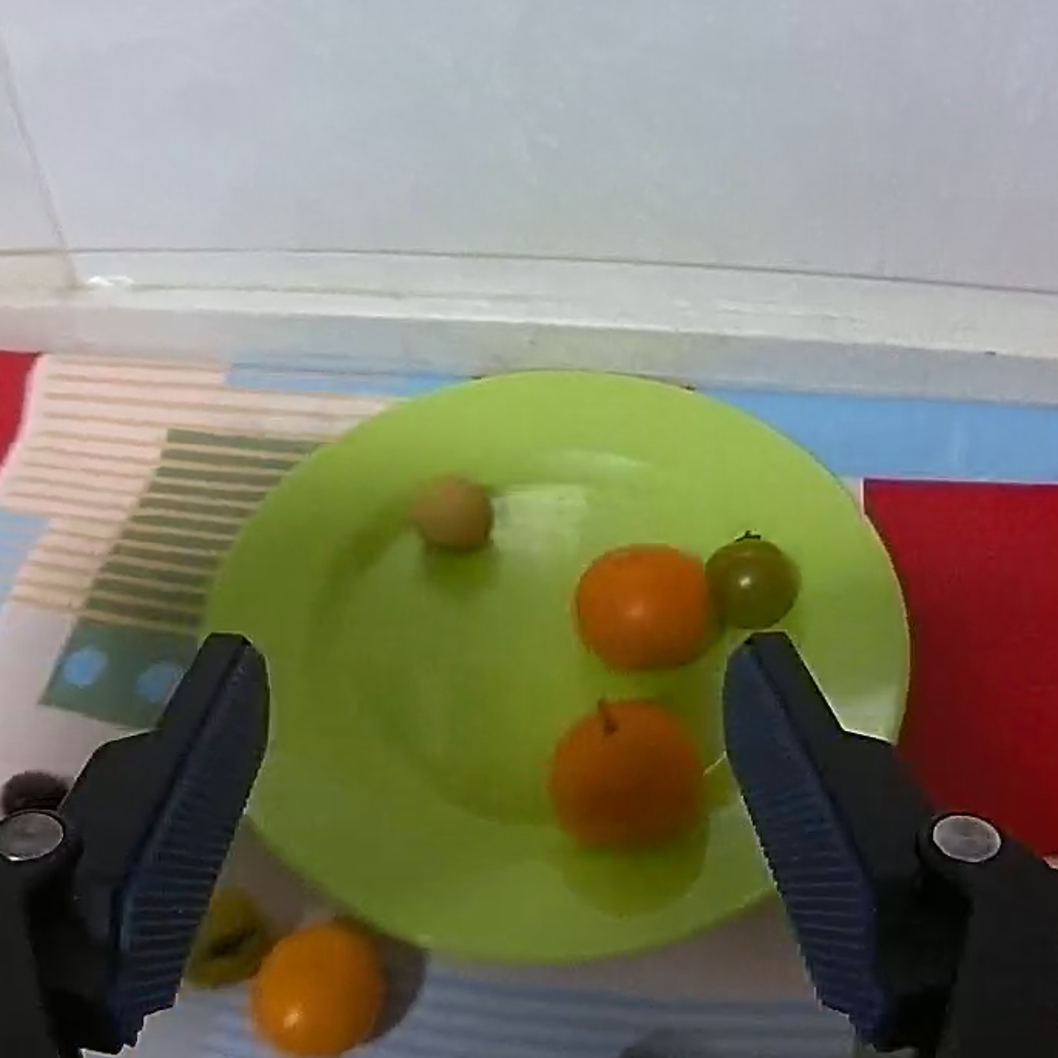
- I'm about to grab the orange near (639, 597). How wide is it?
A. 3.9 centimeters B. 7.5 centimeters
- A
